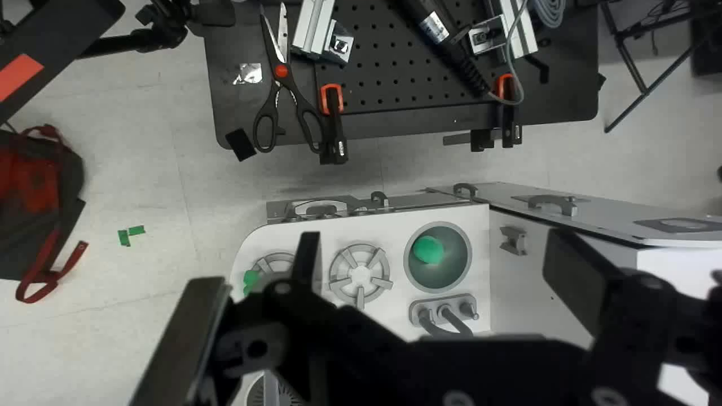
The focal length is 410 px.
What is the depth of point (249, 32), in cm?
73.5
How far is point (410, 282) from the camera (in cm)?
95.0
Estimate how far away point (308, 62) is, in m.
0.758
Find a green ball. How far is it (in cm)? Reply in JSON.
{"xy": [427, 248], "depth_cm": 95.2}
